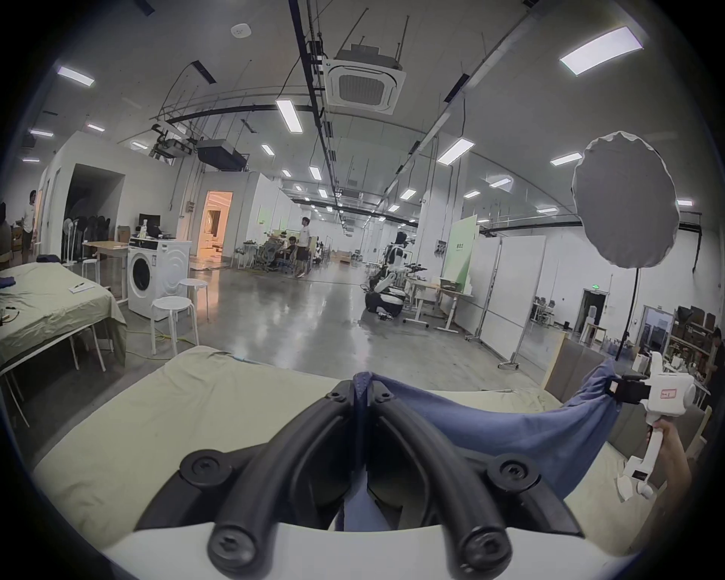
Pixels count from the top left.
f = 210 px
Comparing the spot at x=499, y=321 and the spot at x=200, y=205, the more distant object is the spot at x=200, y=205.
The estimated depth of the spot at x=194, y=325 from the camera is 4.4 feet.
The picture puts the spot at x=277, y=310 at a depth of 10.1 feet.
